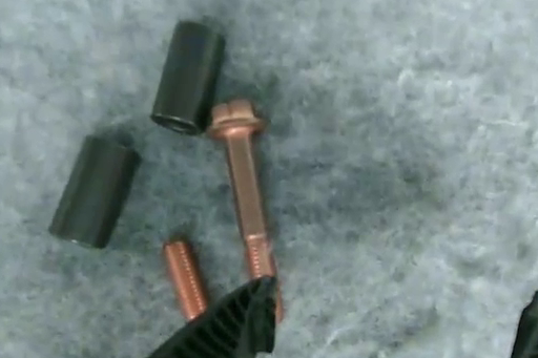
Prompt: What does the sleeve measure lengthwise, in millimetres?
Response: Somewhere around 37 millimetres.

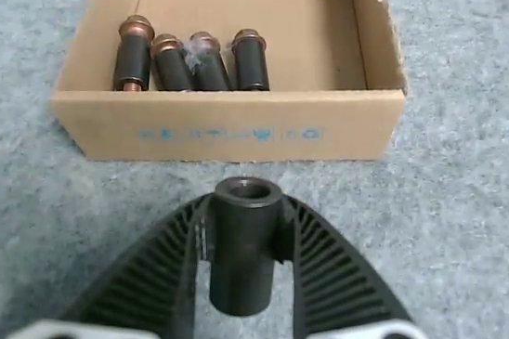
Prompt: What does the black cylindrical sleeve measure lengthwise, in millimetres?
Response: Somewhere around 40 millimetres.

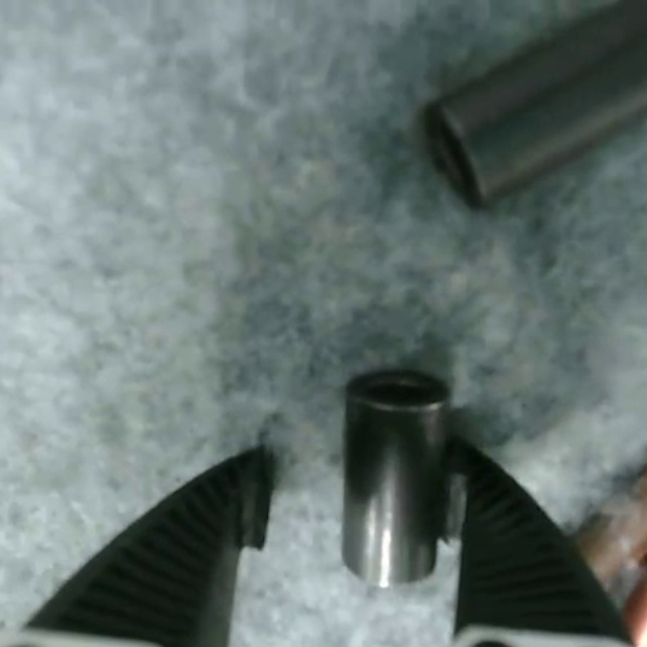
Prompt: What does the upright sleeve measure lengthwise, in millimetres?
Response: Somewhere around 38 millimetres.

